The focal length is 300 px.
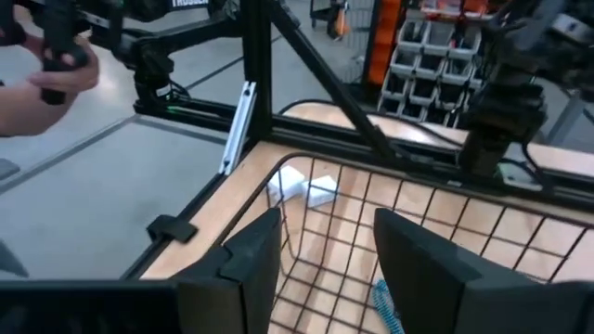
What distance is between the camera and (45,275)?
1198mm

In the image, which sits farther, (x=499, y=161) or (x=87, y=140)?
(x=87, y=140)

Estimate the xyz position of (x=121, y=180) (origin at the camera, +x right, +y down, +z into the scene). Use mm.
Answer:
(-1020, 70, 1729)

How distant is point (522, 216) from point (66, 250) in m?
1.629

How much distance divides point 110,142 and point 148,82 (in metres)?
1.796

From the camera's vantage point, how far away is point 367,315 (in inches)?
11.77

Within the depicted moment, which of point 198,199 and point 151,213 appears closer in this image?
point 198,199

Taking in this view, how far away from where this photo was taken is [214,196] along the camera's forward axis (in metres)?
0.439

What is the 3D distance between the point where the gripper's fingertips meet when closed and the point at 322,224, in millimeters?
300

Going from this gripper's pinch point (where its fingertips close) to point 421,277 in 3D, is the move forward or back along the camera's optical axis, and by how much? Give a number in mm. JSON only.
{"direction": "back", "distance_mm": 37}

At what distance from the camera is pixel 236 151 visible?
0.485 metres

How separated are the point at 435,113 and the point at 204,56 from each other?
266.2 centimetres

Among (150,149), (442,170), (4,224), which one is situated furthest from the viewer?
(150,149)

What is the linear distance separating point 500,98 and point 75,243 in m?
1.644

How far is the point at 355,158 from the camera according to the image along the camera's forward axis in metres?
0.492

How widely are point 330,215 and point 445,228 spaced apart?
15.0cm

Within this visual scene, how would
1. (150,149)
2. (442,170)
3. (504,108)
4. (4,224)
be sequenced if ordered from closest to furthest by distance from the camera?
(504,108) < (442,170) < (4,224) < (150,149)

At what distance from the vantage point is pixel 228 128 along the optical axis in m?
0.552

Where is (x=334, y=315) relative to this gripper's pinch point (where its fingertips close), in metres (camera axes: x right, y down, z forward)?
(0.027, 0.130, 0.191)

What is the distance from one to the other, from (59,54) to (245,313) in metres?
0.444

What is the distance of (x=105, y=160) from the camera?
6.186ft

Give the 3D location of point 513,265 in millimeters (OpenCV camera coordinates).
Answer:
(252, 113, 345)

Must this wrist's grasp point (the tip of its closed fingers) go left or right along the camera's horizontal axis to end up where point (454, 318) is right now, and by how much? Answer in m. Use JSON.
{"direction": "right", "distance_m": 0.021}

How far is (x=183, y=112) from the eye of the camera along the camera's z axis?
587 mm

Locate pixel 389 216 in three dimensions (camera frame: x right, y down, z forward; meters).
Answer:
(0.029, 0.015, 0.095)

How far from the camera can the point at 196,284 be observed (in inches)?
1.54

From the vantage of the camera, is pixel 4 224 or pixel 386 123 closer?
pixel 386 123
